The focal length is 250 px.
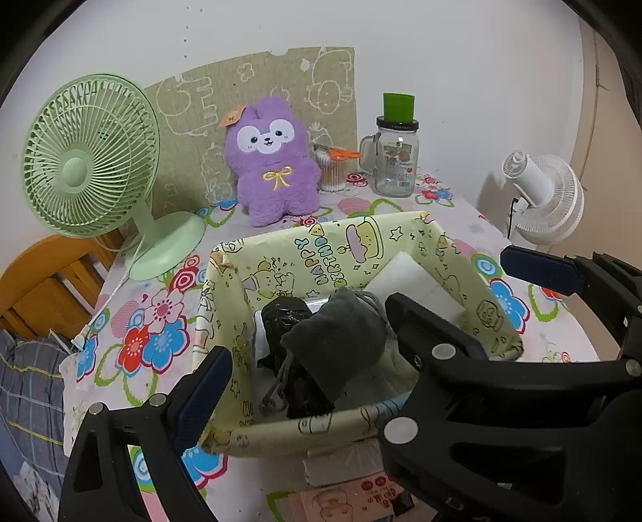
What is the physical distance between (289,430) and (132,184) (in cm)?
30.1

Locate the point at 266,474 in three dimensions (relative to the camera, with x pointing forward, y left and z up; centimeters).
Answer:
(15.2, 4.7, -15.9)

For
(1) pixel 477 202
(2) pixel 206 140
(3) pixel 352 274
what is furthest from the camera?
(1) pixel 477 202

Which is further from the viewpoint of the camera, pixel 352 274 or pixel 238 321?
pixel 352 274

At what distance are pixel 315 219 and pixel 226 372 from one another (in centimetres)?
31.6

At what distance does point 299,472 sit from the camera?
0.154 metres

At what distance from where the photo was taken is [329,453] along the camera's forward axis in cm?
15.1

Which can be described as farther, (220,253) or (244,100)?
(244,100)

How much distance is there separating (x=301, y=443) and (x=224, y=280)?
14.0cm

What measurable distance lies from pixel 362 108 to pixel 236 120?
0.252m

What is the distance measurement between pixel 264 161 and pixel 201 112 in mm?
181

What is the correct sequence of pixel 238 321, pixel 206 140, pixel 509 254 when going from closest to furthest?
pixel 509 254, pixel 238 321, pixel 206 140

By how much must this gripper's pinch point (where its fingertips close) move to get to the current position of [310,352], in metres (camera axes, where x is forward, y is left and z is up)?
(0.020, 0.008, -0.010)

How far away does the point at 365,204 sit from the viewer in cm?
40.3

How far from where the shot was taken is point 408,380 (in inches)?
6.90

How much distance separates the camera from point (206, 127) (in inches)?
13.76

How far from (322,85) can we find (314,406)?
0.495 metres

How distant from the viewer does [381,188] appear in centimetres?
40.9

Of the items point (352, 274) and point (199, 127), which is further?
point (199, 127)

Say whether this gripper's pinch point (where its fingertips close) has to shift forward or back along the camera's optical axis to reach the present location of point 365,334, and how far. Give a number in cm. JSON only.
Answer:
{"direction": "forward", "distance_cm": 3.3}

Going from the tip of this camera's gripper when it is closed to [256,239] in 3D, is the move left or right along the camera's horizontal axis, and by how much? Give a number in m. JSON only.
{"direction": "left", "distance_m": 0.055}

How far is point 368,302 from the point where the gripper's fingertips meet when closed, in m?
0.063

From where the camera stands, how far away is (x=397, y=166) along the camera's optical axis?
371 millimetres

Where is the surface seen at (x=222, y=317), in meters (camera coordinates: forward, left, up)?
(0.170, 0.074, -0.027)

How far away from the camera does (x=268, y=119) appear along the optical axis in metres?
0.332

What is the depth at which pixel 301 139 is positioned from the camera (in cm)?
35.1

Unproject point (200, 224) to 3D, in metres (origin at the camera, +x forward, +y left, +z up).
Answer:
(0.391, 0.219, 0.100)
